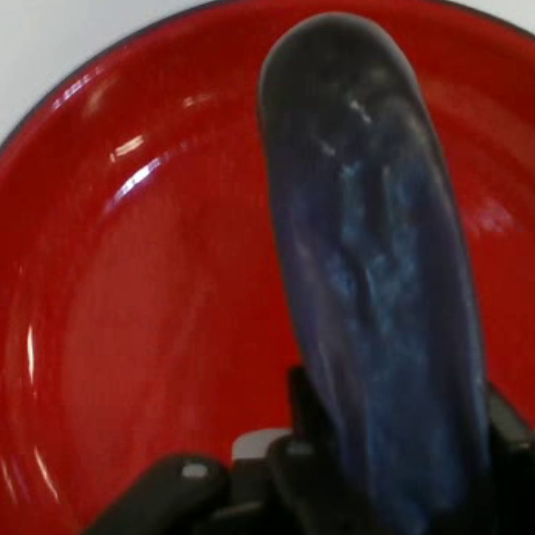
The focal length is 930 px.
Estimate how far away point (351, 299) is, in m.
0.151
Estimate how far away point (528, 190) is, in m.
0.320
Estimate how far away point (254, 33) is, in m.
0.319
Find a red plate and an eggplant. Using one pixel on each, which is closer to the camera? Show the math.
Red plate: pixel (113, 351), depth ≈ 31.7 cm
Eggplant: pixel (382, 305), depth ≈ 15.0 cm
Depths: 15.0 < 31.7
Answer: eggplant
